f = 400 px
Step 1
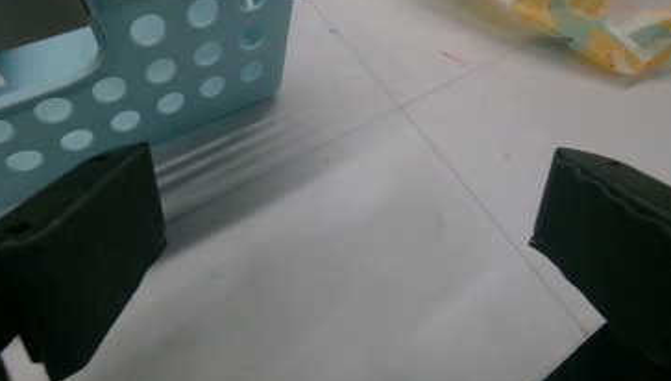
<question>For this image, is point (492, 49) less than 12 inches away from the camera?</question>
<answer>yep</answer>
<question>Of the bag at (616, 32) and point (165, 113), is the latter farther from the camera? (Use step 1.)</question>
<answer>nope</answer>
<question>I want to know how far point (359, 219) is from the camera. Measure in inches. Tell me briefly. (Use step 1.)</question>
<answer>About 5.8 inches from the camera.</answer>
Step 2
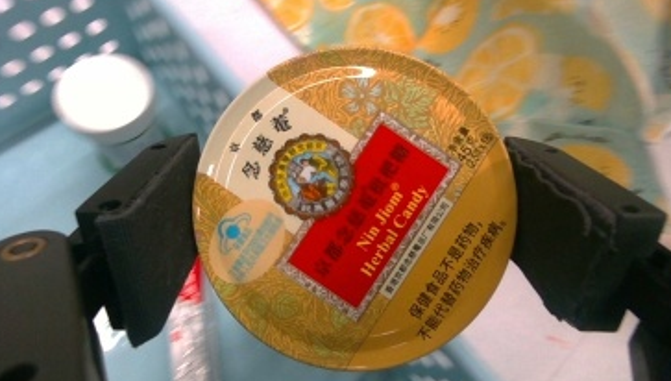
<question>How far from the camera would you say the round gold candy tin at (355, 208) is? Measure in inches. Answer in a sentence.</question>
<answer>I'd estimate 3.2 inches.</answer>
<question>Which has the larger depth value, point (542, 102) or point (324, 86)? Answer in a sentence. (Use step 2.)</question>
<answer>Point (542, 102) is the more distant one.</answer>
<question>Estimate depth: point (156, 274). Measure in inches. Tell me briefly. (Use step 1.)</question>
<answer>Somewhere near 5.0 inches.</answer>
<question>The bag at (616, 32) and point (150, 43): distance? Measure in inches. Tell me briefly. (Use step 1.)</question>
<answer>Just about 8.4 inches.</answer>
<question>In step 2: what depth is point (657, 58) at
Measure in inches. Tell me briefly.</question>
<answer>Depth: 12.1 inches.</answer>
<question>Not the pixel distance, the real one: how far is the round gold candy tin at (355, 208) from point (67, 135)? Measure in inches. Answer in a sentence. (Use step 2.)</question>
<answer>I get 8.3 inches.</answer>
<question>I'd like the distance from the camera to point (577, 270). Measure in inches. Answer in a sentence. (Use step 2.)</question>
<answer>The depth is 2.9 inches.</answer>
